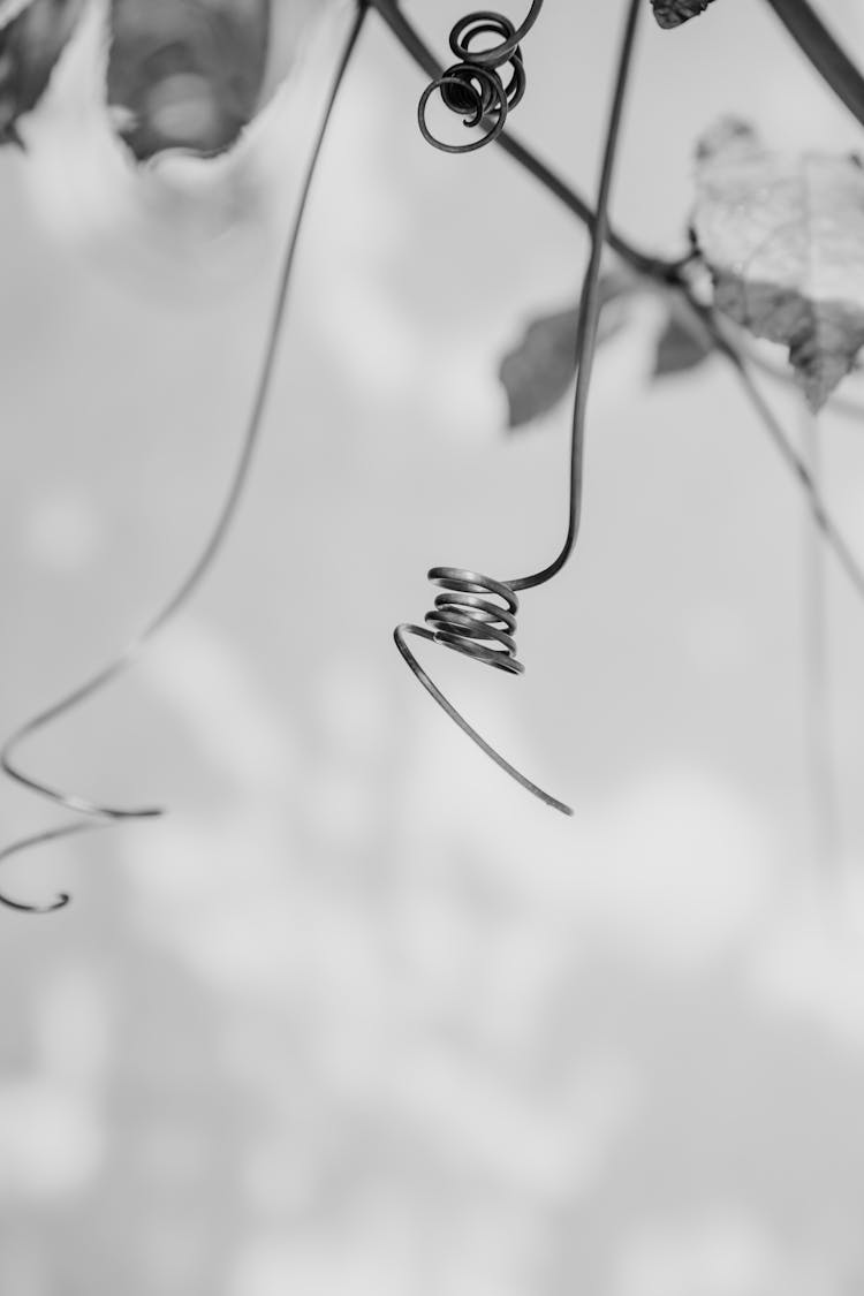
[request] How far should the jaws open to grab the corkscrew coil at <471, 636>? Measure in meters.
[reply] 0.012 meters
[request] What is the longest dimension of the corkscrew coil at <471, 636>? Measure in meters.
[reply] 0.030 meters
